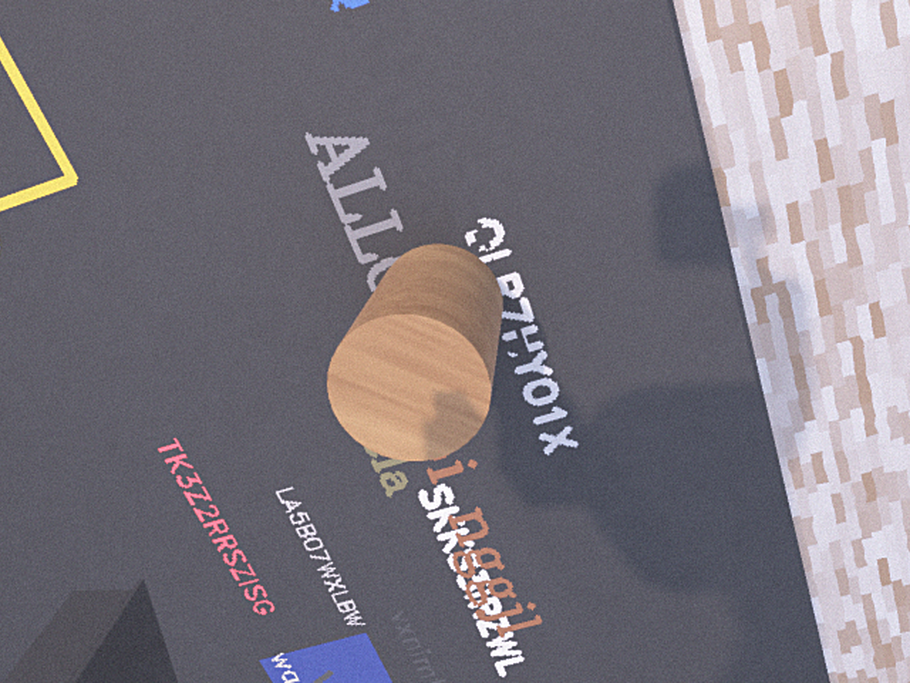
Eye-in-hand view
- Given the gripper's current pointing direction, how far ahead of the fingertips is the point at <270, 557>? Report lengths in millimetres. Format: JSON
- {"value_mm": 152}
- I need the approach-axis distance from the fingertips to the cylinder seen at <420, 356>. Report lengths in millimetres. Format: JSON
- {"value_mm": 96}
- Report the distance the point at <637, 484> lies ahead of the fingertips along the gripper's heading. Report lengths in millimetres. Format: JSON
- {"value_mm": 154}
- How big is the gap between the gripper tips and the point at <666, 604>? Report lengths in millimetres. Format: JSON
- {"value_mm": 213}
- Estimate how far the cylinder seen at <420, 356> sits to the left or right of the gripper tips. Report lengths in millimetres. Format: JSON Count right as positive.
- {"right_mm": -30}
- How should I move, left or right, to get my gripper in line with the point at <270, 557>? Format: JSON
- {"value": "left"}
